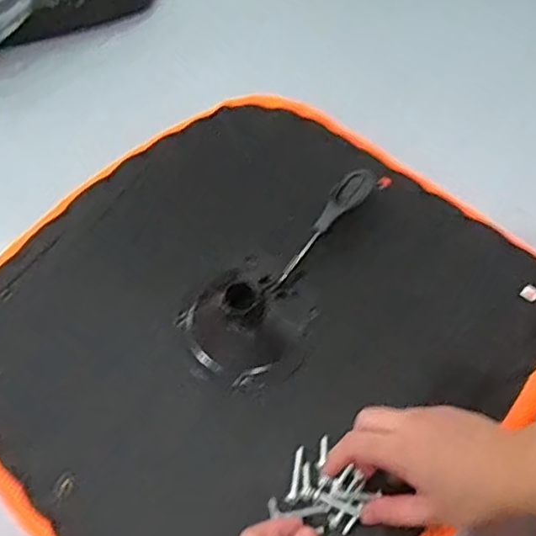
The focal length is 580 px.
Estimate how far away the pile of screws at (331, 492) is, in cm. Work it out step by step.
Endpoints: (329, 438), (268, 511)
Actual size ≈ 7.0 cm
Size in the image = √((329 - 268)² + (511 - 438)²) = 95 px
Distance from the camera = focal length · actual size / size in the image = 580 · 7.0 / 95 = 42.7 cm
